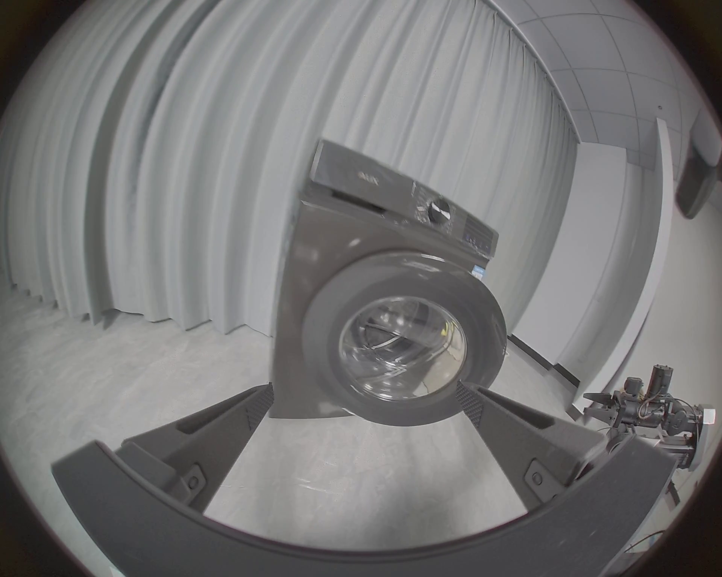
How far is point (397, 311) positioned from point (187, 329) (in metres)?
1.024

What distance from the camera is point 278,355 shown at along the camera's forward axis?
1.570 feet

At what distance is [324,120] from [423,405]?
1093 millimetres

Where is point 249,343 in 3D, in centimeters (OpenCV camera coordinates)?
(-56.3, 28.2, 90.6)

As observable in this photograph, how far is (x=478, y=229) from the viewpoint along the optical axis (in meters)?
0.503

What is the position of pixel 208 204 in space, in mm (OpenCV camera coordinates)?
(-645, -357, 665)

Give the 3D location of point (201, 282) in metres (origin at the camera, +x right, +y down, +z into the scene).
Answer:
(-0.758, -0.030, 0.781)

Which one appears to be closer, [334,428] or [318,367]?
[318,367]

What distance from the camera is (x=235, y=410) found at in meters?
0.065

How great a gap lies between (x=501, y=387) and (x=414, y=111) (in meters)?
1.871

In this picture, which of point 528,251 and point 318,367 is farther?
point 528,251

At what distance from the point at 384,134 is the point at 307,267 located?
814mm

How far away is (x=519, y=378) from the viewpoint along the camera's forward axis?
136.4 cm

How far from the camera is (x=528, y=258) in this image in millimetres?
1542

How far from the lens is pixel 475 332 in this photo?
1.230 ft

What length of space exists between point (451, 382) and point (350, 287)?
1.139ft

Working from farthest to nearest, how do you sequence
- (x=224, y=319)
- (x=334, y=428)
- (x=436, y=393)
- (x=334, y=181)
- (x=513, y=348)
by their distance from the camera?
1. (x=513, y=348)
2. (x=224, y=319)
3. (x=334, y=428)
4. (x=436, y=393)
5. (x=334, y=181)

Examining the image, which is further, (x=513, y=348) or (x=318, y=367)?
(x=513, y=348)

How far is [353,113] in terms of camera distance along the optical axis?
0.660 meters

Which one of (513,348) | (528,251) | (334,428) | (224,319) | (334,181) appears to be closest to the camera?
(334,181)

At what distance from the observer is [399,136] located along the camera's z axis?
74.9 centimetres

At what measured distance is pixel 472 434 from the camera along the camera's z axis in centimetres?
75.0

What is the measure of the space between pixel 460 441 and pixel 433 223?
96.4 centimetres
